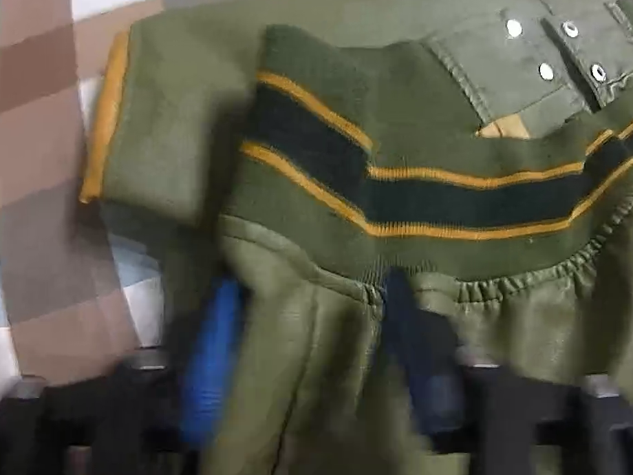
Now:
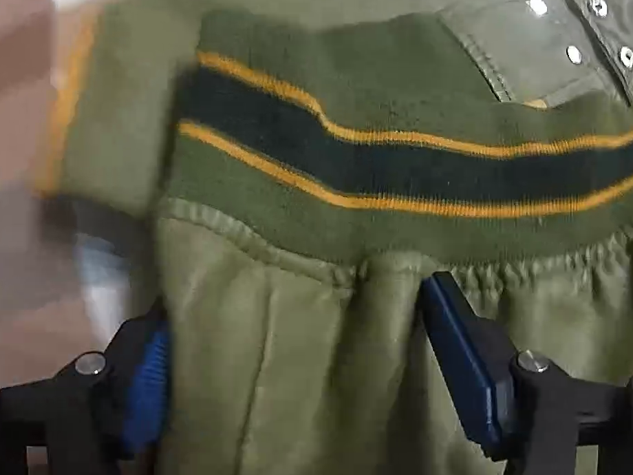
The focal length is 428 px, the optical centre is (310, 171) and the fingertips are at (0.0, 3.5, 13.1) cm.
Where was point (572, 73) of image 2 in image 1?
[544, 89]
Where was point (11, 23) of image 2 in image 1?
[28, 33]
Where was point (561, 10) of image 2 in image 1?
[534, 32]
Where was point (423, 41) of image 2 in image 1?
[415, 66]
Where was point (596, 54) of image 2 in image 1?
[568, 71]
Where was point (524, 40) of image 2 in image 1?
[501, 60]
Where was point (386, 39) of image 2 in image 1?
[383, 64]
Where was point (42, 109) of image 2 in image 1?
[67, 117]
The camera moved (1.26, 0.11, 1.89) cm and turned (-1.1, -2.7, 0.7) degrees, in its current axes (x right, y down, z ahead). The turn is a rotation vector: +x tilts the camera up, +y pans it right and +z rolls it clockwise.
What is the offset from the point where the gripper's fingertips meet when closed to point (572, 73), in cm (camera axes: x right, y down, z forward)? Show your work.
Match in image 1: (544, 89)
Lens distortion: too large to triangulate
Depth by eye ~ 18.8 cm
Right of the camera ~ 13.6 cm
Down from the camera ~ -5.1 cm
Offset = (right, down, depth) - fingertips = (13.6, -5.1, 18.8) - (0.0, 3.5, 13.1) = (13.6, -8.6, 5.7) cm
If I closed now, would that point be between the fingertips? no
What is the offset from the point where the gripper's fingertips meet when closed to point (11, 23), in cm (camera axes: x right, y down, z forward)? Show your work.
Match in image 1: (28, 33)
Lens distortion: too large to triangulate
Depth by eye ~ 17.8 cm
Right of the camera ~ -16.1 cm
Down from the camera ~ -7.9 cm
Offset = (right, down, depth) - fingertips = (-16.1, -7.9, 17.8) - (0.0, 3.5, 13.1) = (-16.1, -11.4, 4.7) cm
If I closed now, would that point be between the fingertips? no
